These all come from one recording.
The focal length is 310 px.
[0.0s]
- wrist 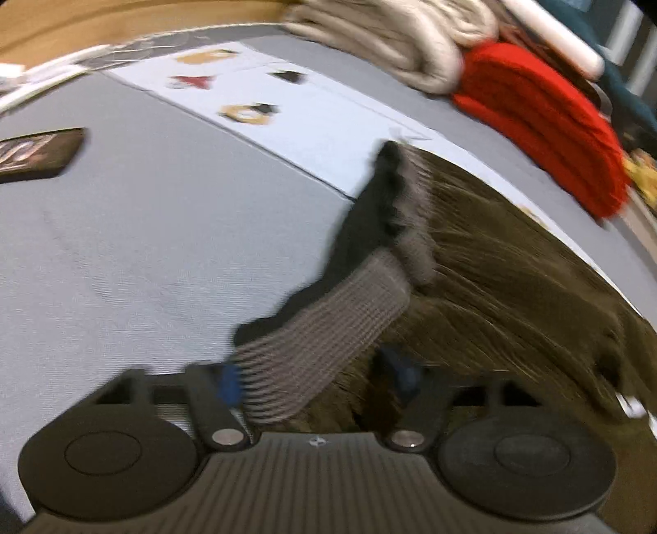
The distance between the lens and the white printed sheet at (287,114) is 37 centimeters.
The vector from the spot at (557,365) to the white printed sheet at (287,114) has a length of 42 centimeters.
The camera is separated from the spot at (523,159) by 62 centimeters.
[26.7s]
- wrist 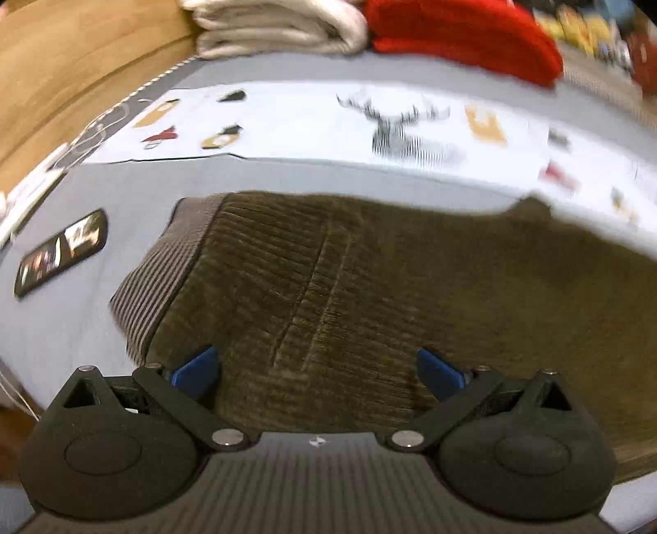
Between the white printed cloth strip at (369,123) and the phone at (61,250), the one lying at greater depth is the white printed cloth strip.
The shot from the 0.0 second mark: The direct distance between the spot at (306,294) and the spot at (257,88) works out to 40 centimeters.
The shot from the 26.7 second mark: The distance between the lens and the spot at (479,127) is 40 centimeters.
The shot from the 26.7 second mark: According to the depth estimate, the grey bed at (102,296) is 24 centimeters from the camera.
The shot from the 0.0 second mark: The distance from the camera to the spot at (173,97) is 34 centimeters.
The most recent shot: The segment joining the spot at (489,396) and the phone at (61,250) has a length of 41 centimeters.
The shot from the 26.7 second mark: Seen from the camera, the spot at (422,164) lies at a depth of 33 centimeters.
